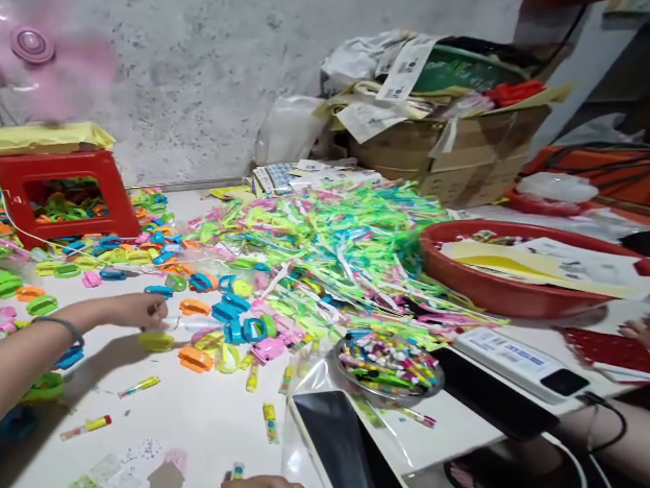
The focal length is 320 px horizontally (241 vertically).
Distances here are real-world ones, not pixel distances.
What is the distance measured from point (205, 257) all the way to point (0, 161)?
509 mm

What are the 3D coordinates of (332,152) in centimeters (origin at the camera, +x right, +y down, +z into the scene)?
(0.1, -41.1, 125.9)

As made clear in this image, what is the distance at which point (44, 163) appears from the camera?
557mm

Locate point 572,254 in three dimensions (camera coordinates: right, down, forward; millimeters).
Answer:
(437, 38, 845)

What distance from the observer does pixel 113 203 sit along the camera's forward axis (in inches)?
27.18

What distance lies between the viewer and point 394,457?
0.392 metres

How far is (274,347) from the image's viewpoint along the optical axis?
0.501m

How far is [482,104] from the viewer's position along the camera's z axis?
3.456 ft

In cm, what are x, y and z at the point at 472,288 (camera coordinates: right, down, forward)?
(25.3, 11.8, 74.3)

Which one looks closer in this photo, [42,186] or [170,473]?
[170,473]

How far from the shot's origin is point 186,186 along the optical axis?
4.053 ft

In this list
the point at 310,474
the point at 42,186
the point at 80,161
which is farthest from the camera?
the point at 42,186

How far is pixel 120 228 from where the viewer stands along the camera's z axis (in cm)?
72.1

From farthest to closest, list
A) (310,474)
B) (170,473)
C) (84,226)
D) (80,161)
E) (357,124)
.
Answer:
(357,124), (84,226), (80,161), (310,474), (170,473)

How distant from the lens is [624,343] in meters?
0.702

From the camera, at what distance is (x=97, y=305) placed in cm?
29.3

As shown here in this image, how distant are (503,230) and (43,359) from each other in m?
0.932

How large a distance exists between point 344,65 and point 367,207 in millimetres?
610

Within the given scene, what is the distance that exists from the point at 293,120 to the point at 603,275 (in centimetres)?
89.8

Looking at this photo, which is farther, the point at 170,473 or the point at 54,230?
the point at 54,230

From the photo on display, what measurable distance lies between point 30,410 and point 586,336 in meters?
0.870

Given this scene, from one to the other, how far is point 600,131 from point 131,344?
2.369m
